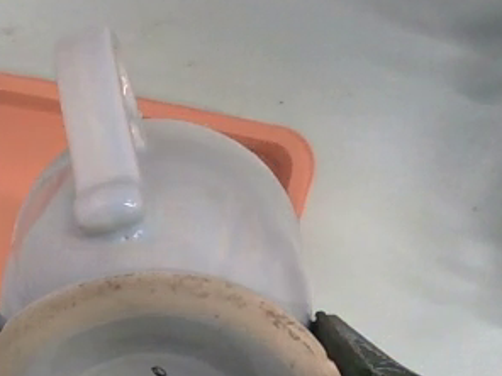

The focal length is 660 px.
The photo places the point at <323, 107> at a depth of 35.2 centimeters.
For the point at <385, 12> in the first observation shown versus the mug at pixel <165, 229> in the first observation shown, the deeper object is the point at <385, 12> in the first observation shown.
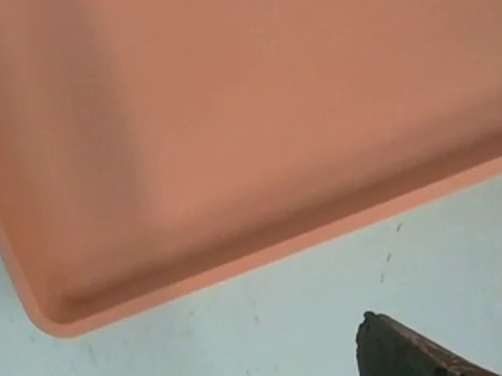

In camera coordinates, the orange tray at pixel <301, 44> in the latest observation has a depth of 30.2 centimeters.
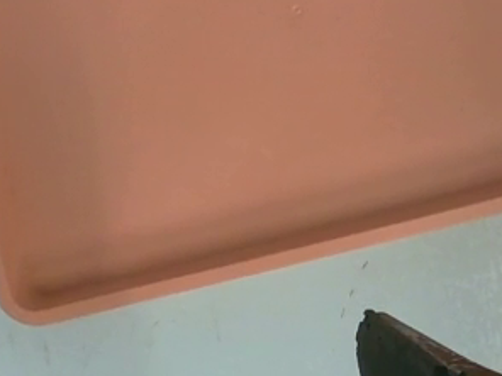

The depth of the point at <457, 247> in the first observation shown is 34.8 centimeters.
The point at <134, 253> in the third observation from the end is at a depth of 10.6 centimeters.
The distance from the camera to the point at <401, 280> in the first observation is 34.9 centimeters.
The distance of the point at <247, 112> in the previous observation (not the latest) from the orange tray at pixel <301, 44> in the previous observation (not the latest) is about 3.8 centimeters.
